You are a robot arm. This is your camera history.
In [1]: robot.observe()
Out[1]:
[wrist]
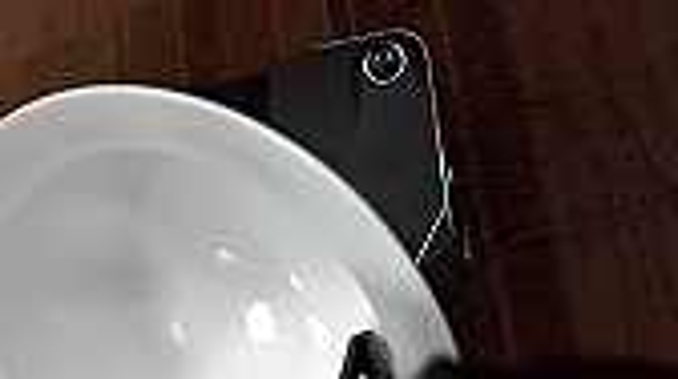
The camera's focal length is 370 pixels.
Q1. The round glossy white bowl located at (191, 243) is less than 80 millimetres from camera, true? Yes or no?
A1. no

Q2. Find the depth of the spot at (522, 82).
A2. 666 millimetres, roughly.

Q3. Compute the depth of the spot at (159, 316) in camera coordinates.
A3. It's 159 millimetres away.

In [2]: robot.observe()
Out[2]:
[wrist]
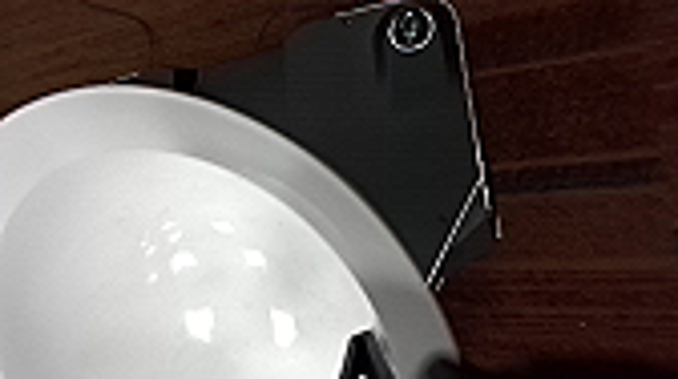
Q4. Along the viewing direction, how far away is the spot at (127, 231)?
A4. Estimated at 153 millimetres.

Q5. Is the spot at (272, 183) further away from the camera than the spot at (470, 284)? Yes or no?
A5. no

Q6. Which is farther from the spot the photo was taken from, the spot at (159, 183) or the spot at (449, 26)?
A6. The spot at (449, 26) is the more distant one.

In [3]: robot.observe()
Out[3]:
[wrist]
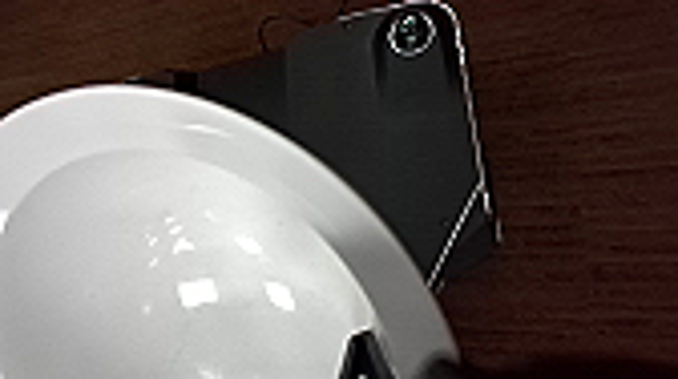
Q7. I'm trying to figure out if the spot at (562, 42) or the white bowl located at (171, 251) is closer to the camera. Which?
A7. Should be the white bowl located at (171, 251).

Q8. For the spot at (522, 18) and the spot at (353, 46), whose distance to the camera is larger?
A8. The spot at (522, 18) is the more distant one.

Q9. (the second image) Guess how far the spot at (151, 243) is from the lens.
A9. I'd estimate 154 millimetres.

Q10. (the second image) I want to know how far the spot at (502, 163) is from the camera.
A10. The depth is 632 millimetres.

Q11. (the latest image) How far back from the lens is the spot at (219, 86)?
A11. The camera is 572 millimetres from the spot at (219, 86).

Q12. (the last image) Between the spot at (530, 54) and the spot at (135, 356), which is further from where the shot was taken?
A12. It's the spot at (530, 54).

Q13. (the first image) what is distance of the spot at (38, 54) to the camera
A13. That's 1078 millimetres.

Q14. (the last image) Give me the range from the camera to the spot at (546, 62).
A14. The camera is 567 millimetres from the spot at (546, 62).

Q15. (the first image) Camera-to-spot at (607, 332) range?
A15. 602 millimetres or so.

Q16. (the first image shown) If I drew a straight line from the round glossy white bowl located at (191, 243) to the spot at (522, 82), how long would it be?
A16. About 682 millimetres.

